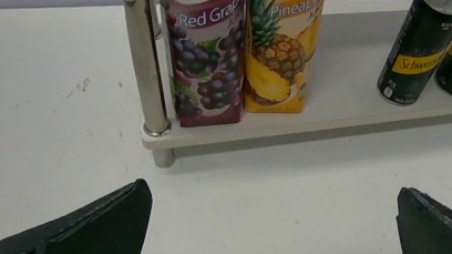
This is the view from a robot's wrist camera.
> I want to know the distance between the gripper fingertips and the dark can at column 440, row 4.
367 mm.
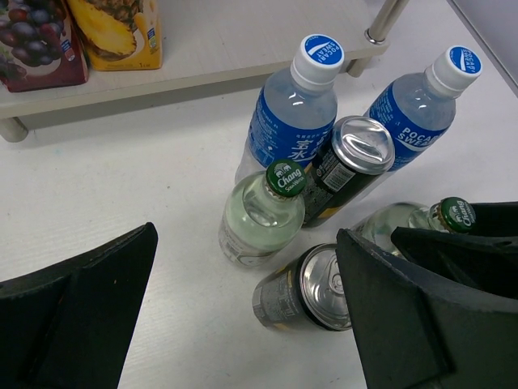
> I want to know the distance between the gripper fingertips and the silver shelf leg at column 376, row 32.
391 mm.
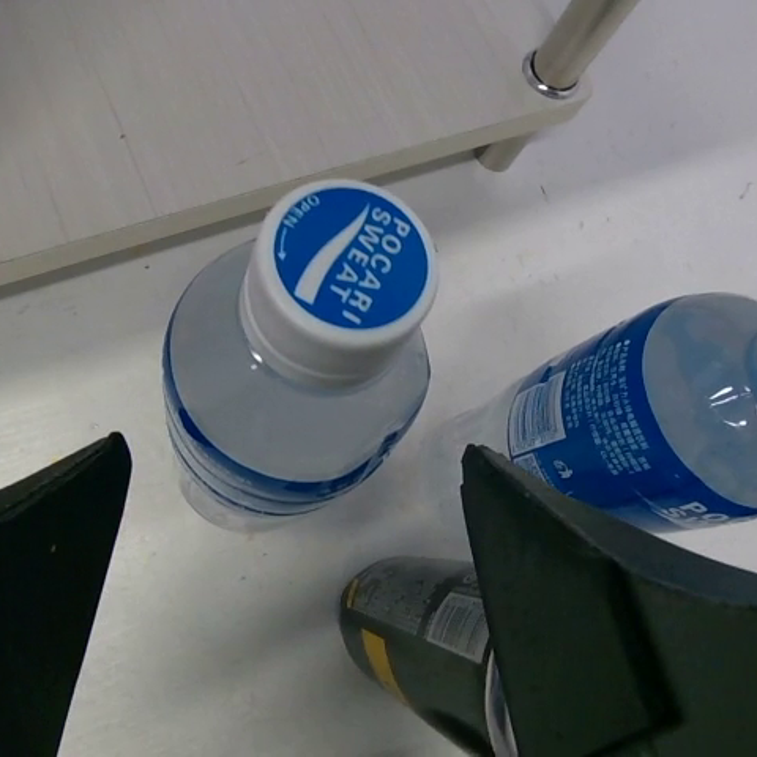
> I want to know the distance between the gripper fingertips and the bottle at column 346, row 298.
62 mm.
